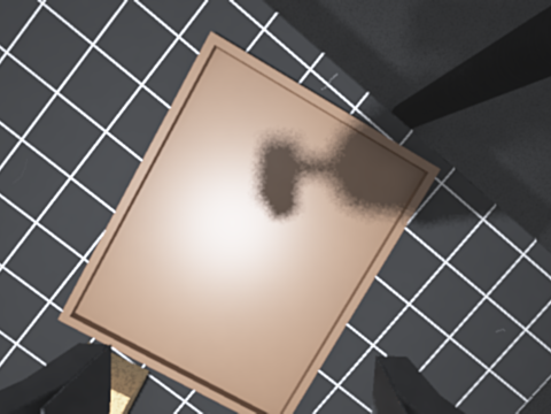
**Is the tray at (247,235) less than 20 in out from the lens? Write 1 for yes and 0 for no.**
1

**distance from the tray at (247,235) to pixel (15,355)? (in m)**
About 0.256 m.

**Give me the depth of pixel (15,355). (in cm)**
About 33.6 cm.

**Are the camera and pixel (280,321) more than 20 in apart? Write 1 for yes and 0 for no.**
0

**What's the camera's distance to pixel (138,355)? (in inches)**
About 12.6 in.

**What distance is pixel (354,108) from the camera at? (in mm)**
About 301 mm.

